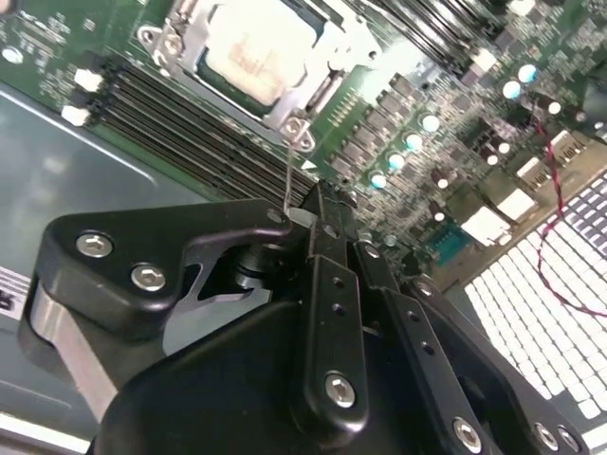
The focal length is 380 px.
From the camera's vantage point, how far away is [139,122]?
0.200m

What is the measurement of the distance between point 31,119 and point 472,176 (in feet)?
0.794

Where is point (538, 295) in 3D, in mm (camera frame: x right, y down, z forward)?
(111, 33, 175)

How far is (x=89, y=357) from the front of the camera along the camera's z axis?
64 mm

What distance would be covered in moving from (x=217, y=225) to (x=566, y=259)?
0.536 feet

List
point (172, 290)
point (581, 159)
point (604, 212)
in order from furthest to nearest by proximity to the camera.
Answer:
point (581, 159) → point (604, 212) → point (172, 290)

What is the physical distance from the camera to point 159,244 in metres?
0.079

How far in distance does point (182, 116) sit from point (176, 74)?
0.071ft

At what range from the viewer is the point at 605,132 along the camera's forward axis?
17.8 centimetres

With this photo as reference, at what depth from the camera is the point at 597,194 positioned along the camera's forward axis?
0.174m

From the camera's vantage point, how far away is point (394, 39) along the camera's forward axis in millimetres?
179

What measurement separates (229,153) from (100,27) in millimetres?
85

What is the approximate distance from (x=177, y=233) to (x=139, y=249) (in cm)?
1.1

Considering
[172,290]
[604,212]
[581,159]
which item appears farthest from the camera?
[581,159]

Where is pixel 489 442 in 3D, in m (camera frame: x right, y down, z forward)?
(0.033, 0.038, 0.065)

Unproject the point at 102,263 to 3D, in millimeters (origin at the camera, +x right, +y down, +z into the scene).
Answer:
(-36, 7, 67)

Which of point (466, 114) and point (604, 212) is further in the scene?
point (466, 114)

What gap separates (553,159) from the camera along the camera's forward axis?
0.589ft

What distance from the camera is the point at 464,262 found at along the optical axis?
22.3cm

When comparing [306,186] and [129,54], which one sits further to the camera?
[306,186]

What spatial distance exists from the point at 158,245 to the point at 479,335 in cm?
8.8

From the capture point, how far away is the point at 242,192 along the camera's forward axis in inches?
8.82

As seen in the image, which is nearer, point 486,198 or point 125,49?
point 125,49
